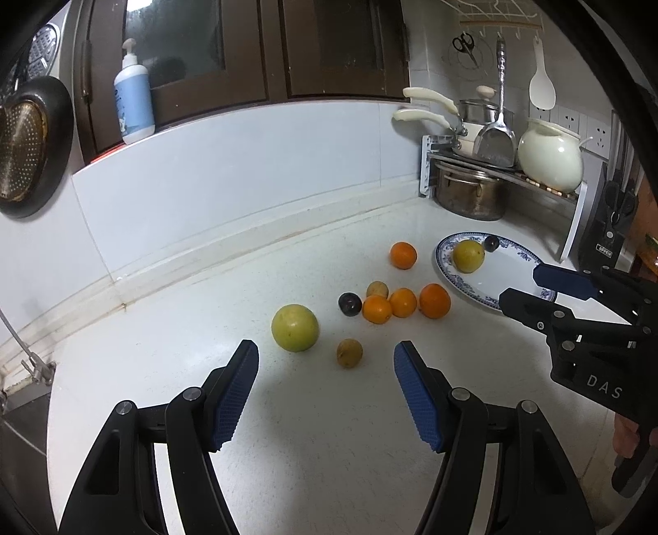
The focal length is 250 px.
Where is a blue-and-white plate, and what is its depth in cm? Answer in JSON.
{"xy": [506, 268], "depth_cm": 33.7}
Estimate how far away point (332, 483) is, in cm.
14.7
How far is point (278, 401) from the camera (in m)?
0.21
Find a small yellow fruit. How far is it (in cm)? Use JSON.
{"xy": [348, 352], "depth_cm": 22.9}
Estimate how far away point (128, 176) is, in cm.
26.6
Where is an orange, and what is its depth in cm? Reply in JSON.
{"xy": [435, 299], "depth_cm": 26.1}
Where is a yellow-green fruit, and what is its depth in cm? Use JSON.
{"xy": [295, 329], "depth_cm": 23.8}
